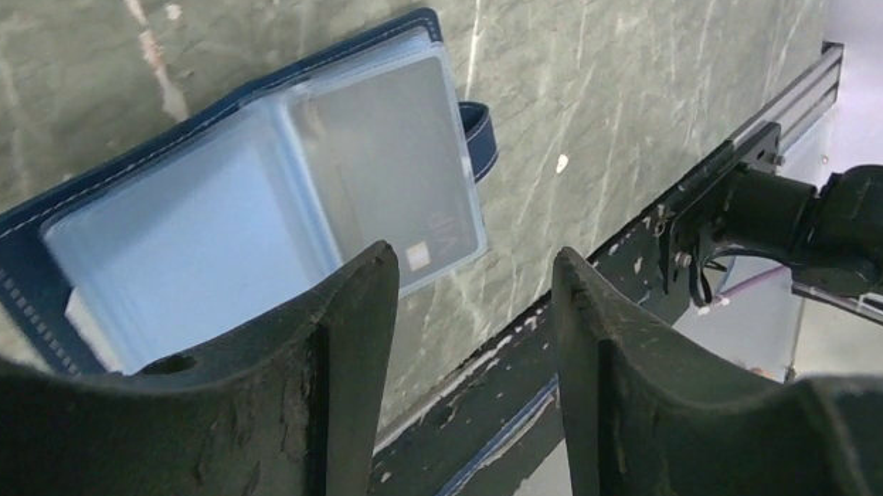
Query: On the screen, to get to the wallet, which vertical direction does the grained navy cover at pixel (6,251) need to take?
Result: up
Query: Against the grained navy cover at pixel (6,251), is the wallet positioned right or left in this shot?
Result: right
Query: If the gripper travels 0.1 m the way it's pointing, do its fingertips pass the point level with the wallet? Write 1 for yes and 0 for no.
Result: 1
